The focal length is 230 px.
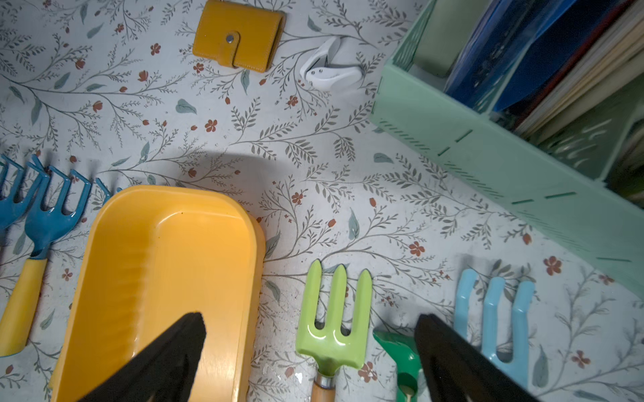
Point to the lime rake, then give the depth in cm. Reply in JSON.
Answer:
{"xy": [335, 333], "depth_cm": 23.4}

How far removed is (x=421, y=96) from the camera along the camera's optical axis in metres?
0.185

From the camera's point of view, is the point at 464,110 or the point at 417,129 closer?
the point at 464,110

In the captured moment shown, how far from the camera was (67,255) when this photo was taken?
0.287m

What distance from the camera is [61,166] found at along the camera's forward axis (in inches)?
12.15

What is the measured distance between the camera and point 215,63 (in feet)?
1.009

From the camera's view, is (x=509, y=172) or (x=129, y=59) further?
(x=129, y=59)

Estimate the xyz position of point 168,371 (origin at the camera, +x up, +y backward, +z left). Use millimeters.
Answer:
(-53, -74, 47)

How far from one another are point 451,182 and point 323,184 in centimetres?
14.2

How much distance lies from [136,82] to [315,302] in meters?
0.365

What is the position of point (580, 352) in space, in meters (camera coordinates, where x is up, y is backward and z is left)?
(-0.137, -0.214, -0.254)

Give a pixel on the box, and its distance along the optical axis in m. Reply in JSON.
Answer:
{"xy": [167, 264], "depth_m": 0.267}

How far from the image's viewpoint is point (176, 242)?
0.269m

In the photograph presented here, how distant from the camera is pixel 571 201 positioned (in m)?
0.173

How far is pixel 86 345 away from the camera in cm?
21.2

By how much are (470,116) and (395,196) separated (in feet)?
0.345

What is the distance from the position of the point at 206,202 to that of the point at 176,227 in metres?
0.073

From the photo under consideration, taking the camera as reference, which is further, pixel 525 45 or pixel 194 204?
pixel 194 204

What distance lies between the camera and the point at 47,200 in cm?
30.2
